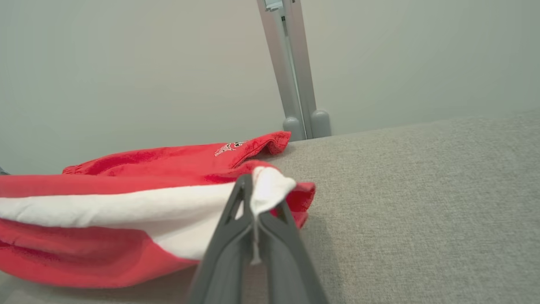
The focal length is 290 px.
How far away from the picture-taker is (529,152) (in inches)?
9.37

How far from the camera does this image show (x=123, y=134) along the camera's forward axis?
68.1cm

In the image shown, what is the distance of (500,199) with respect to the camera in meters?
0.209

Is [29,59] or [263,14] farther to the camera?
[29,59]

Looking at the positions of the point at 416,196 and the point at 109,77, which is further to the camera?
the point at 109,77

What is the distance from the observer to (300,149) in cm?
31.4

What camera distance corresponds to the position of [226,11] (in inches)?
20.12

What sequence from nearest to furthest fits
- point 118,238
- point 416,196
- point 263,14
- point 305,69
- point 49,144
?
point 118,238 → point 416,196 → point 263,14 → point 305,69 → point 49,144

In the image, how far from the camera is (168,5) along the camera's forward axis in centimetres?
51.1

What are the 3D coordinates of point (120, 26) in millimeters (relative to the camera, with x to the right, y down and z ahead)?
(-293, -248, 537)

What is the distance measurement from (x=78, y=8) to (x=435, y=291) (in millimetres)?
689

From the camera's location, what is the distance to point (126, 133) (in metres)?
0.678

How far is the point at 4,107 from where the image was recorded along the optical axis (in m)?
0.665

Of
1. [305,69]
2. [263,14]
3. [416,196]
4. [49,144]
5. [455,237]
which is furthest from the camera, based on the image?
[49,144]

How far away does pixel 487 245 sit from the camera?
18.3cm

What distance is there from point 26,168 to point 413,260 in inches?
39.82

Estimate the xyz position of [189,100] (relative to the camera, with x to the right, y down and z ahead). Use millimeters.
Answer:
(-176, -114, 615)

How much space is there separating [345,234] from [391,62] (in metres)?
0.433

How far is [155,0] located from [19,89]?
0.434 metres

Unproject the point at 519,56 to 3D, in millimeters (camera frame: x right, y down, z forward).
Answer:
(429, -163, 514)

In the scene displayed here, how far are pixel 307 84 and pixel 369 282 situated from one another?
0.454 metres

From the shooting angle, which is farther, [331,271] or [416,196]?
[416,196]

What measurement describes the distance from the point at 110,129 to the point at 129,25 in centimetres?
26.8
